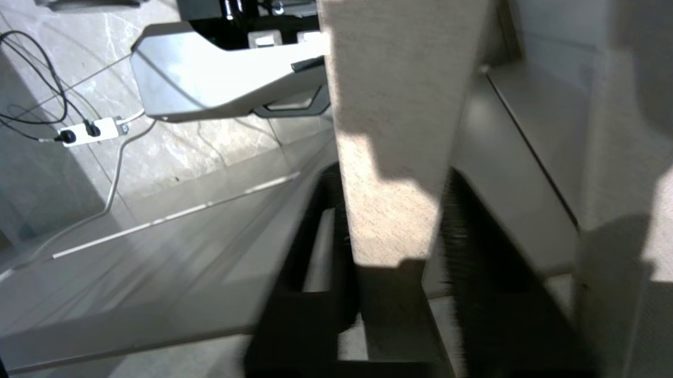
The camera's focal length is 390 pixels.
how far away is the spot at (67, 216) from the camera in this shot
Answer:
Estimated at 134.4 cm.
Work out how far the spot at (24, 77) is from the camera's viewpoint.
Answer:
Maybe 119.3 cm.
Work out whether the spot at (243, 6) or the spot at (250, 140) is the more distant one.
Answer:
The spot at (250, 140), by depth.
